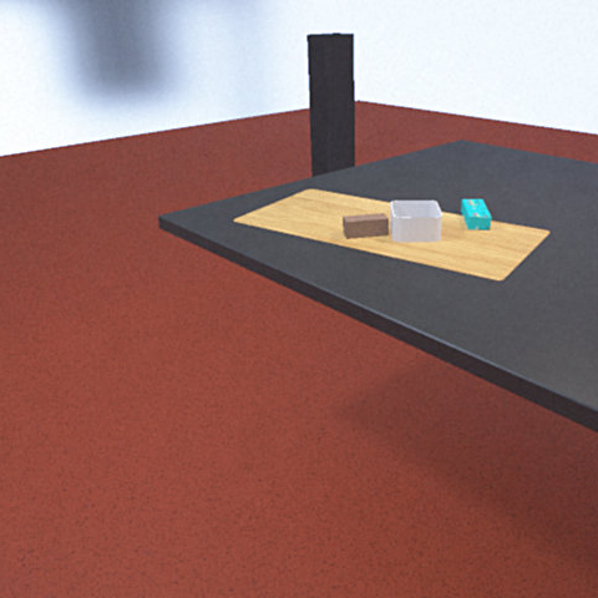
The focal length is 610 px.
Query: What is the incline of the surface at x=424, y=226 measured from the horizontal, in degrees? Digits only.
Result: 90
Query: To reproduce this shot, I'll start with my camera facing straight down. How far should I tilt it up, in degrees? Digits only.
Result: 64
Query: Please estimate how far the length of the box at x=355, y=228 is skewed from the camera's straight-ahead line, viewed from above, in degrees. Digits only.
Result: 83
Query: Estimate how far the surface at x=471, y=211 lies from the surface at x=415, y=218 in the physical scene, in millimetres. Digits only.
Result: 152
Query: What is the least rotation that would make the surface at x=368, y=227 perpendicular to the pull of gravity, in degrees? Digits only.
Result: 89
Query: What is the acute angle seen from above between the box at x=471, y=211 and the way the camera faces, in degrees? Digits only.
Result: 8
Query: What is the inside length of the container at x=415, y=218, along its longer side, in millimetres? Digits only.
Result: 100
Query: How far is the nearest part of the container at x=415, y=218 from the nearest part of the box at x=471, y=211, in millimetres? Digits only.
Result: 58
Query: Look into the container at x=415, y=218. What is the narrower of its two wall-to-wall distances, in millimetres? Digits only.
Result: 85
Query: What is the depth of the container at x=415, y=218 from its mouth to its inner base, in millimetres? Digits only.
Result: 45
